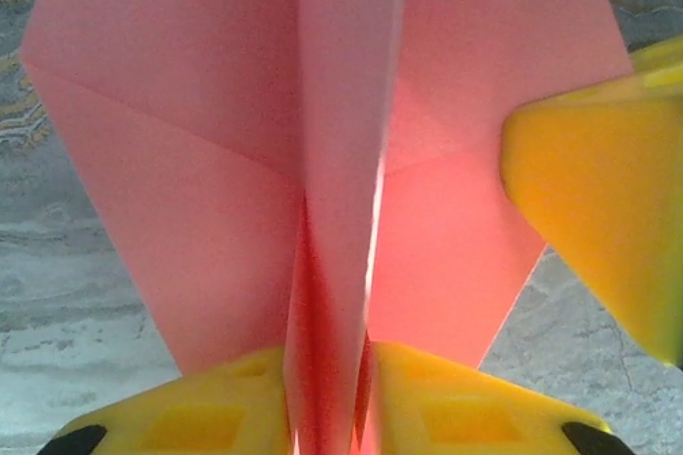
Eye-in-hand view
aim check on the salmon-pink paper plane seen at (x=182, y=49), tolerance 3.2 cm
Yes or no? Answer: No
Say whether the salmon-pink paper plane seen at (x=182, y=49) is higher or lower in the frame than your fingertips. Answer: Higher
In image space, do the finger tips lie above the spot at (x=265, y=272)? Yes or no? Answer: No
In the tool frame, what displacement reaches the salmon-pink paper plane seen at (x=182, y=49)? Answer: Left 2.8 cm, up 4.9 cm, forward 3.1 cm
